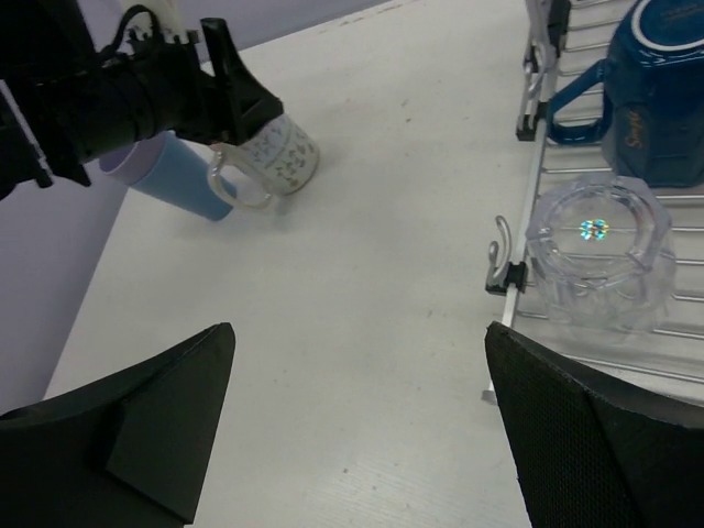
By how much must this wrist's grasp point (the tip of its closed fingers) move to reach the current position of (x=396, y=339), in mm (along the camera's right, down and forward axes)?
(35, 46, 256)

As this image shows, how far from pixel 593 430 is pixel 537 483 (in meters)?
0.036

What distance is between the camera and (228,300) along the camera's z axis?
542 mm

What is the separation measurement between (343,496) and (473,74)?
1.453ft

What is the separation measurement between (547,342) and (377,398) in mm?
154

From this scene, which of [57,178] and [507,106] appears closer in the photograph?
[507,106]

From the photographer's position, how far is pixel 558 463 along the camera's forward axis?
0.318 ft

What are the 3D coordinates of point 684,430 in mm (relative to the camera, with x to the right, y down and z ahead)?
(46, 23, 60)

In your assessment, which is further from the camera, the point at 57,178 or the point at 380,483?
the point at 57,178

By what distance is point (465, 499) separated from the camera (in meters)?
0.328

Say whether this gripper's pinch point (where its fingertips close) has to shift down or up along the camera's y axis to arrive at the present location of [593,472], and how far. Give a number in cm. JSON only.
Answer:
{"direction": "down", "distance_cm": 2.1}

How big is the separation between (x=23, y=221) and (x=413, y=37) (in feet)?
2.184

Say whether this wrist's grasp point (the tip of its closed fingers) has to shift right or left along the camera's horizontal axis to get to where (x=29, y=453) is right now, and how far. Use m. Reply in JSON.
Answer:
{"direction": "left", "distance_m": 0.046}

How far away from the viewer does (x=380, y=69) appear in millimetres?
547

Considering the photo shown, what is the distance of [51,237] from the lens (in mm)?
725

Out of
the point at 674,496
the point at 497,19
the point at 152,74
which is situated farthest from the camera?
the point at 497,19

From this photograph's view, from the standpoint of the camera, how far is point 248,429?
0.457m

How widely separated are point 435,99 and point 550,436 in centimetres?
44.7

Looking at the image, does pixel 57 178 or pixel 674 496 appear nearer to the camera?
pixel 674 496

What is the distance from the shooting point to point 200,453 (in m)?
0.124

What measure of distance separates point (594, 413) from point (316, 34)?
27.39 inches

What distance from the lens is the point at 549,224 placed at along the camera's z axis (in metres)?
0.234

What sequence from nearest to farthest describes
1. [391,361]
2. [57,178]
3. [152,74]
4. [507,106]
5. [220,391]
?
[220,391] → [152,74] → [391,361] → [507,106] → [57,178]

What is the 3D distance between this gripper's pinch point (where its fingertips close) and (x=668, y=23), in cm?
21.8

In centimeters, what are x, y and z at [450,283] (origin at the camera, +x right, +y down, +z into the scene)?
(8.2, 1.1, 39.7)

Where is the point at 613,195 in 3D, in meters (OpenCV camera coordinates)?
(0.129, -0.039, 0.219)

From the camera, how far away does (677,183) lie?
281 millimetres
